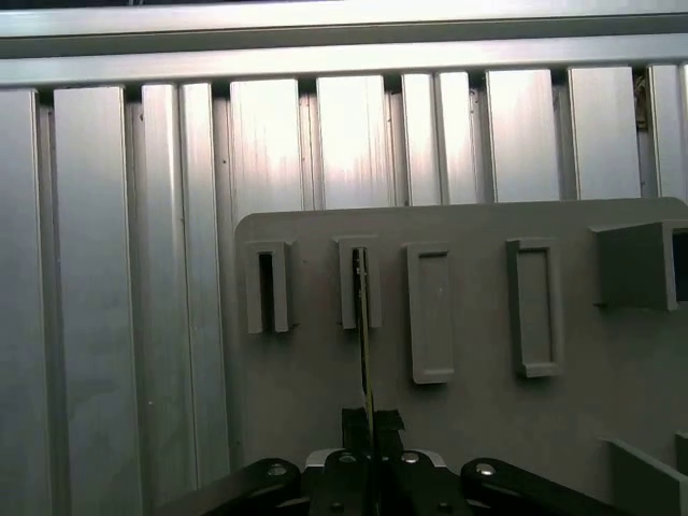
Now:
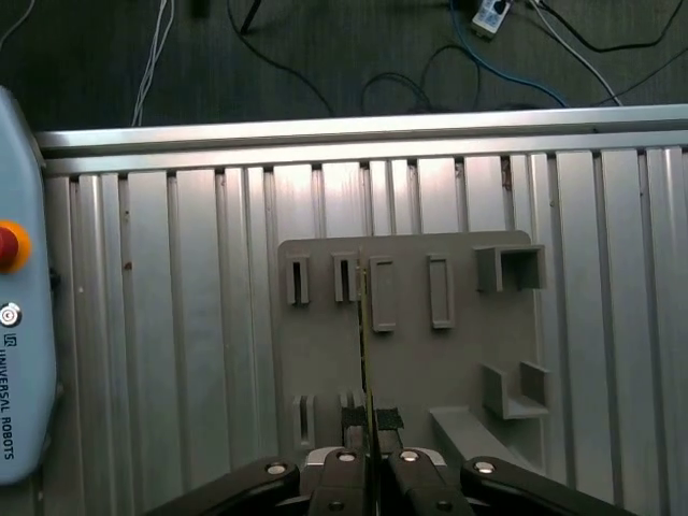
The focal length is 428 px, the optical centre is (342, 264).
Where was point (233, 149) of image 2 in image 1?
[157, 52]
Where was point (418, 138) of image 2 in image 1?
[488, 33]
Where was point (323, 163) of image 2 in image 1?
[318, 79]
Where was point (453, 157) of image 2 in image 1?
[549, 68]
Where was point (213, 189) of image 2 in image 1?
[120, 123]
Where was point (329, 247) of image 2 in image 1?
[330, 227]
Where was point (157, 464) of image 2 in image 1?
out of view
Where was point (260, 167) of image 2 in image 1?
[207, 83]
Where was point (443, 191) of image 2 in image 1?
[532, 130]
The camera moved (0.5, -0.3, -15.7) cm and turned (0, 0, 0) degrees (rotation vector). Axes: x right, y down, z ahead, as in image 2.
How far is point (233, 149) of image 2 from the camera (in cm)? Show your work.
In image 1: (157, 52)
Lens distortion: small
Corrected for the turn = (157, 52) rotated by (0, 0, 0) degrees = (157, 52)
Disparity in y = 52 - 149 = -97 px
Pixels from centre = 52 - 264 = -212 px
Depth = (focal length · move down - pixels from centre · move ahead) / disparity = (428 · (-0.3) - (-212) · (-15.7)) / (-97) = (-128.4 - 3328.4) / (-97) = -3456.8 / (-97) = 35.6 cm
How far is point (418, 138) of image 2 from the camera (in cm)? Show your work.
In image 1: (488, 33)
Lens distortion: small
Corrected for the turn = (488, 33) rotated by (0, 0, 0) degrees = (488, 33)
Disparity in y = 33 - 138 = -105 px
Pixels from centre = 33 - 264 = -231 px
Depth = (focal length · move down - pixels from centre · move ahead) / disparity = (428 · (-0.3) - (-231) · (-15.7)) / (-105) = (-128.4 - 3626.7) / (-105) = -3755.1 / (-105) = 35.8 cm
